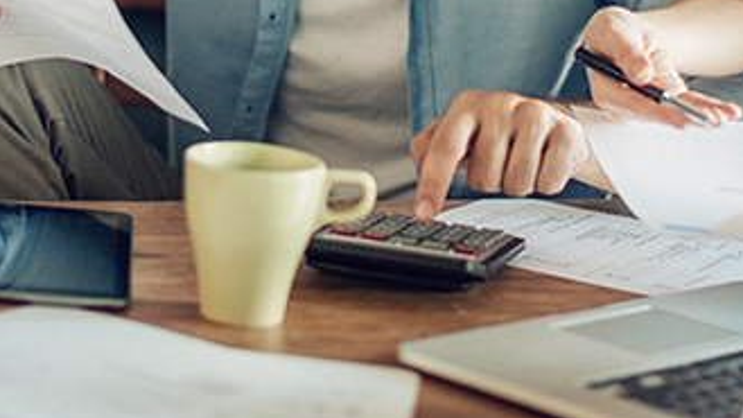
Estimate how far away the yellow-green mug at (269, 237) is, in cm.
89.0
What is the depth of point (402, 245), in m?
1.00
